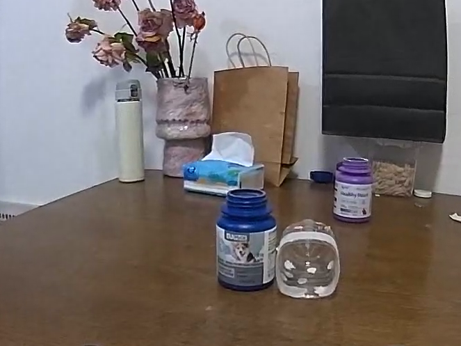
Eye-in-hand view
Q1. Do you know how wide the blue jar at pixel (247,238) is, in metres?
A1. roughly 0.063m

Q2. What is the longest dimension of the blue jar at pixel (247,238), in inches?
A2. Probably 4.2in.

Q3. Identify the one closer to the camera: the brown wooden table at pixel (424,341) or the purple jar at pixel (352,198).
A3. The brown wooden table is the nearer one.

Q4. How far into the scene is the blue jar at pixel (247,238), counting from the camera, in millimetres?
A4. Roughly 427mm.

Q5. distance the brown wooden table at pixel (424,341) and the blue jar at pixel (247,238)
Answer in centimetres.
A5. Somewhere around 19.9cm.

